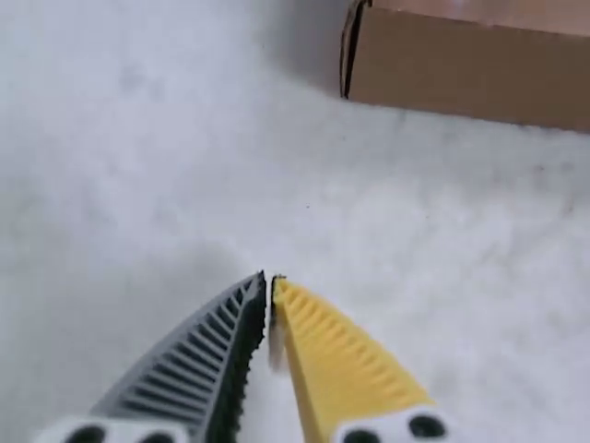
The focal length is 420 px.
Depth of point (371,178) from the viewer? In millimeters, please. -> Looks like 167 millimeters.
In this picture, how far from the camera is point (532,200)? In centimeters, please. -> Looks like 16.2 centimeters.
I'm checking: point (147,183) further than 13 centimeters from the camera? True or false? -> true
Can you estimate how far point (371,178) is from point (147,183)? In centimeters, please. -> Close to 9.0 centimeters.
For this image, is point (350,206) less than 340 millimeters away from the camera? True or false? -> true
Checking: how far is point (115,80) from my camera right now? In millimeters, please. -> Around 184 millimeters.
